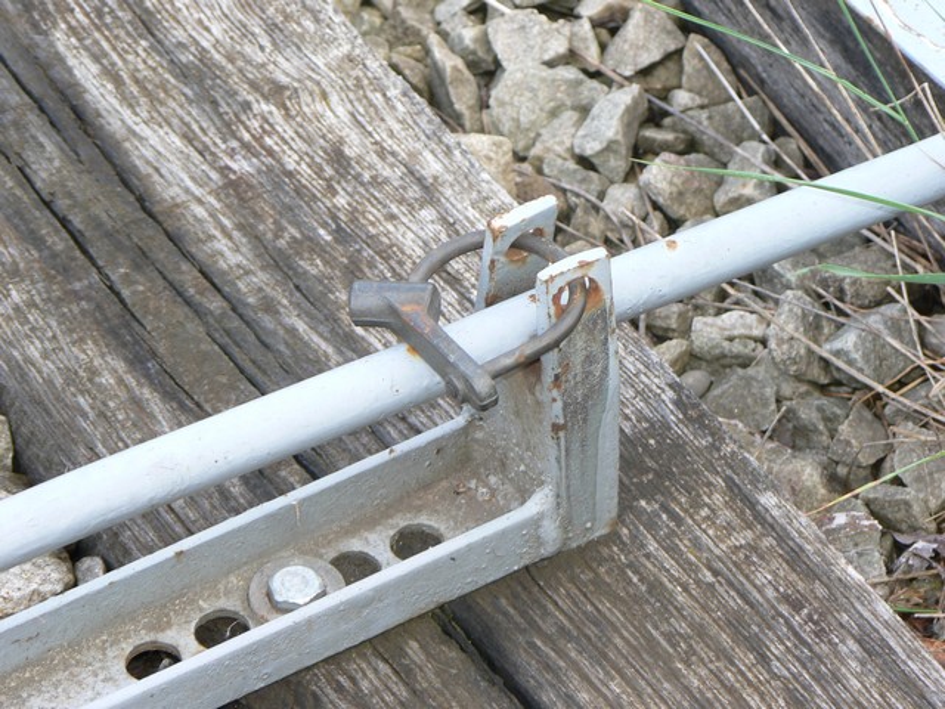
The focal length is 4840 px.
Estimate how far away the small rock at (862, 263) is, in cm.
241.5
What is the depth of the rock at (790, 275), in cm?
232.7
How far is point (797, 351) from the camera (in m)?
2.370
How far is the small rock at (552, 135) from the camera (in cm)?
247.7
